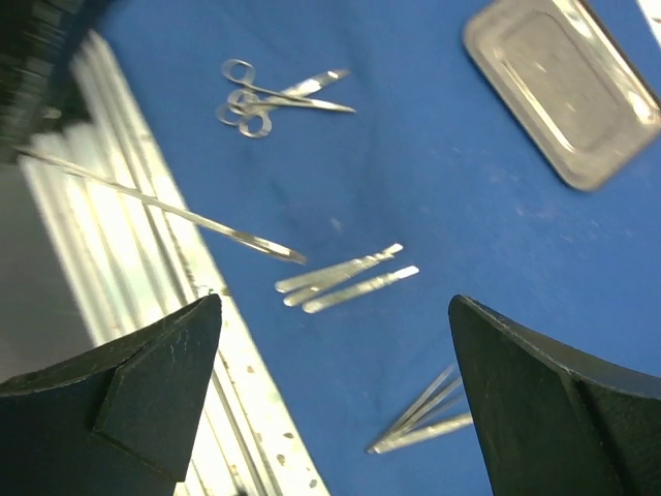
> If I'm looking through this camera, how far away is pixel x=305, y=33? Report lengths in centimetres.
44.6
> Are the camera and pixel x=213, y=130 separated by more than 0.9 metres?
No
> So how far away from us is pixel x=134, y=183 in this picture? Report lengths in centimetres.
41.3
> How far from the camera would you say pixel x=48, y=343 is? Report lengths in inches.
15.4
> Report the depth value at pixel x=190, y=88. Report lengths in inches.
16.7
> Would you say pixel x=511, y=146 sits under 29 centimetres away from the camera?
No
